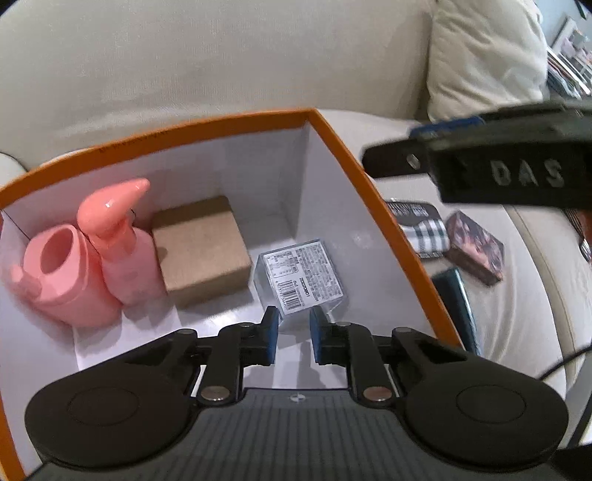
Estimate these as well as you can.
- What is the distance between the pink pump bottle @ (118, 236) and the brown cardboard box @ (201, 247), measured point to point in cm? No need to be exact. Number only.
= 5
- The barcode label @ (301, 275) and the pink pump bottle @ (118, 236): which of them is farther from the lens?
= barcode label
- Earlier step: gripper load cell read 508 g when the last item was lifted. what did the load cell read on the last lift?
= 508 g
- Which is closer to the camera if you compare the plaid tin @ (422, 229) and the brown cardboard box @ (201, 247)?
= brown cardboard box
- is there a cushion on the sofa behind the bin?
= Yes, there is.
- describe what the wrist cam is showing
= A black two-finger gripper is over a white bin with orange-brown edges holding pink containers, a brown box and a clear-sided box with a barcode label, with a pale sofa and more small items outside it.
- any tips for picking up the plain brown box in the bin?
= Grip opposite sides gently, don't crush it.
